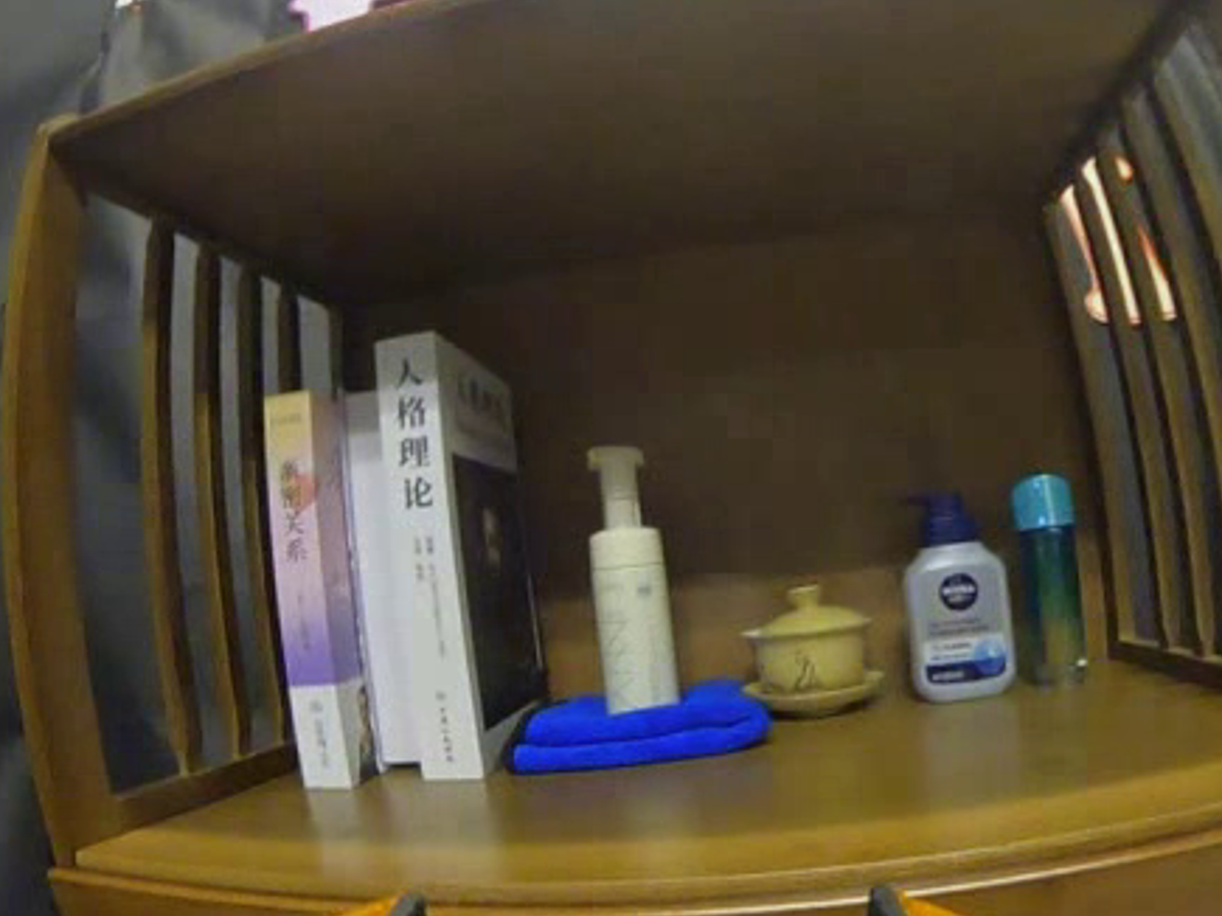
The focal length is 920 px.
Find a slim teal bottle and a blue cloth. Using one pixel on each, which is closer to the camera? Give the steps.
Slim teal bottle: at (1043, 501), depth: about 51.9 cm
Blue cloth: at (568, 740), depth: about 46.7 cm
Depths: 46.7 < 51.9
Closer to the camera: blue cloth
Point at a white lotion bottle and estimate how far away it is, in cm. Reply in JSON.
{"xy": [630, 608], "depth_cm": 53.8}
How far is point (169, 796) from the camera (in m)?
0.385
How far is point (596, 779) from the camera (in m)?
0.431
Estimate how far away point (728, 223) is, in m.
0.601
